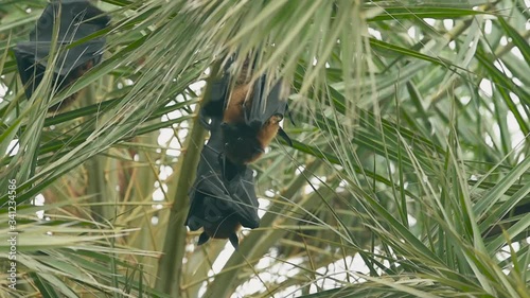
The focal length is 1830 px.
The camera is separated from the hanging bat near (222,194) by 11 ft.
